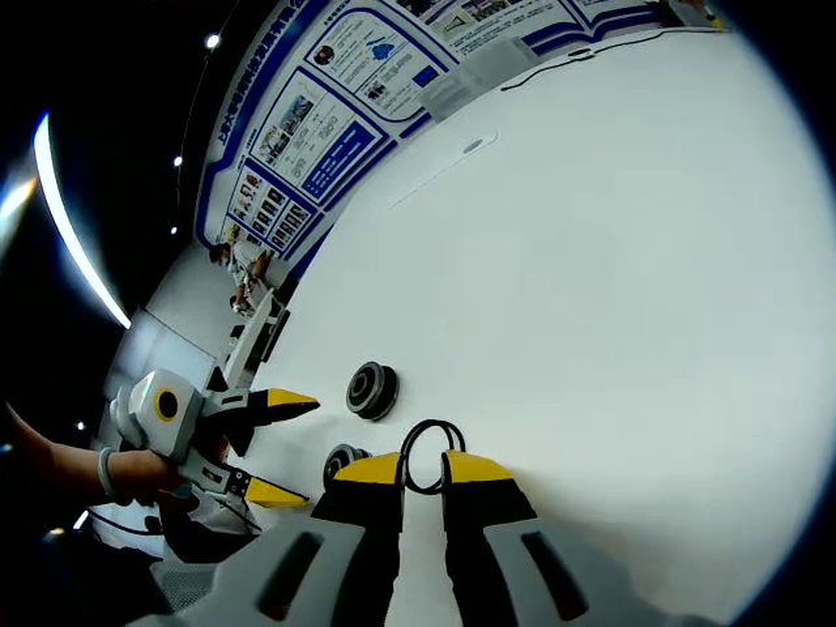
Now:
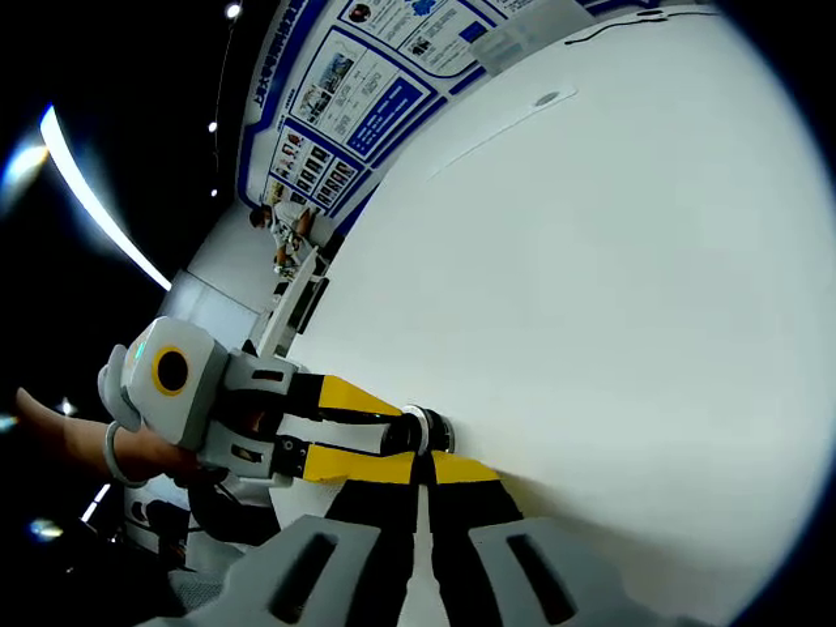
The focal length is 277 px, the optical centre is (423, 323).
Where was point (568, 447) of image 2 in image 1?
[467, 362]
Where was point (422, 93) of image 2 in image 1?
[374, 137]
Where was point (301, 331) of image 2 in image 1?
[265, 360]
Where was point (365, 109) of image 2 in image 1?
[320, 152]
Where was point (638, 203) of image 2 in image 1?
[515, 216]
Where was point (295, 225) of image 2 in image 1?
[251, 267]
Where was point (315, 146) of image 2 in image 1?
[272, 188]
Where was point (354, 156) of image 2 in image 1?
[308, 199]
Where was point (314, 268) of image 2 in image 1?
[269, 310]
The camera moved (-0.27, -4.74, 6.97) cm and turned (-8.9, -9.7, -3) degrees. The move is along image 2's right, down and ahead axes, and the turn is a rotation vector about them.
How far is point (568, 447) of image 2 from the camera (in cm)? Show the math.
Same point in image 1: (467, 362)
Lens distortion: too large to triangulate
Depth ≈ 8.9 cm
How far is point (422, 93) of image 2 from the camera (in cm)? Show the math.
Same point in image 1: (374, 137)
Lens distortion: too large to triangulate
Depth ≈ 159.2 cm
